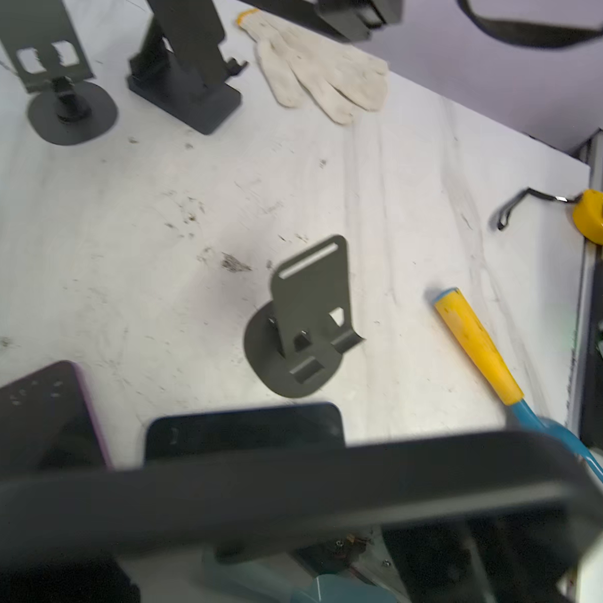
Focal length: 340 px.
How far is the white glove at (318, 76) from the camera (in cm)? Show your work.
True size ≈ 16.9 cm
Edge pixels: (257, 52), (383, 101)
Size in pixels = √((383 - 257)² + (101 - 52)²) = 135 px
Depth = focal length × true size / size in pixels = 340 × 16.9 / 135 = 42.6 cm
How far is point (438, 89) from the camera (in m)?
0.52
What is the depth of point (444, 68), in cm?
49.6
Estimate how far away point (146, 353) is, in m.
0.28
